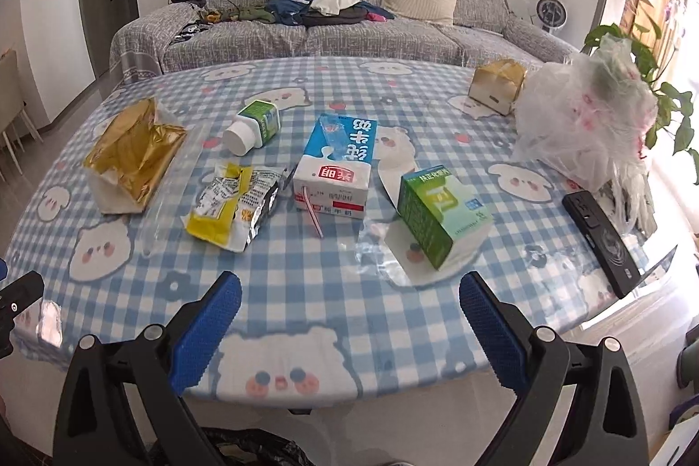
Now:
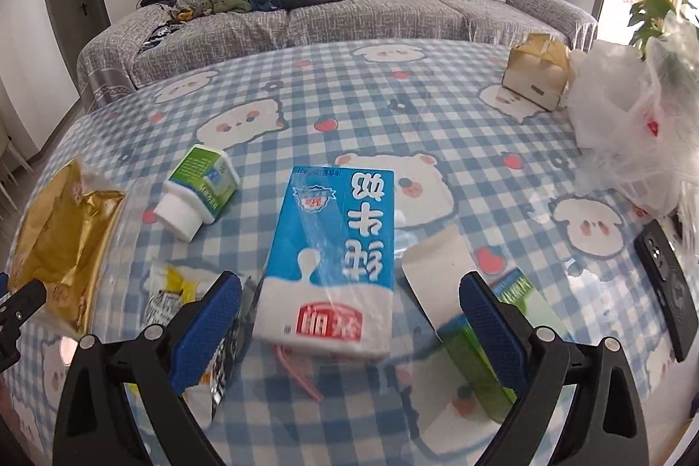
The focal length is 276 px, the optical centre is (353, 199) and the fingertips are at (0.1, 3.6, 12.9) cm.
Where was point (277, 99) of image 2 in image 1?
[304, 88]
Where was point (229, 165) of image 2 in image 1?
[277, 114]
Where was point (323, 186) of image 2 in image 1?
[337, 123]
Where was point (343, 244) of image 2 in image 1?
[346, 145]
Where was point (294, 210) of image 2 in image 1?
[320, 131]
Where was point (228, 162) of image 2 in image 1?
[277, 112]
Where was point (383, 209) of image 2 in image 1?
[369, 134]
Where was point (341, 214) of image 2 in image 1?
[346, 134]
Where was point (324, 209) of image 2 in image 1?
[337, 131]
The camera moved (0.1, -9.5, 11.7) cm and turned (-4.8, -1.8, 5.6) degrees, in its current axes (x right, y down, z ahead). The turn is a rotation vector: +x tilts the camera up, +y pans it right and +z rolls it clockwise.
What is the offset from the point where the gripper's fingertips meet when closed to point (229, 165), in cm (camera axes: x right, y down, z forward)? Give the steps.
Same point in image 1: (277, 114)
Lens distortion: too large to triangulate
Depth ≈ 19.4 cm
Right of the camera ≈ -9.4 cm
Down from the camera ≈ -2.6 cm
From the fingertips = (right, down, depth) − fingertips = (-9.4, -2.6, 19.4) − (0.1, 3.6, 12.9) = (-9.5, -6.2, 6.5) cm
Would closing now pinch that exact spot? no
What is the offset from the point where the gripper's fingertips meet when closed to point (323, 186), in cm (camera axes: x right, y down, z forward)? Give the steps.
Same point in image 1: (337, 123)
Lens distortion: small
Corrected for the turn = (337, 123) rotated by (4.8, 1.8, -5.6) degrees = (337, 99)
Disparity in y = 99 − 186 = -87 px
Pixels from centre = 99 − 199 = -100 px
Depth = (focal length × move down − pixels from centre × move ahead) / disparity = (276 × (-9.5) − (-100) × 11.7) / (-87) = (-2622 − (-1170)) / (-87) = -1452 / (-87) = 16.7 cm
Right of the camera = (x − centre x) × depth / focal length = (323 − 353) × 16.7 / 276 = -1.8 cm
Down from the camera = (y − centre y) × depth / focal length = (186 − 199) × 16.7 / 276 = -0.8 cm
From the fingertips = (right, down, depth) − fingertips = (-1.8, -0.8, 16.7) − (0.1, 3.6, 12.9) = (-1.9, -4.4, 3.8) cm
Would closing now pinch that exact spot? no
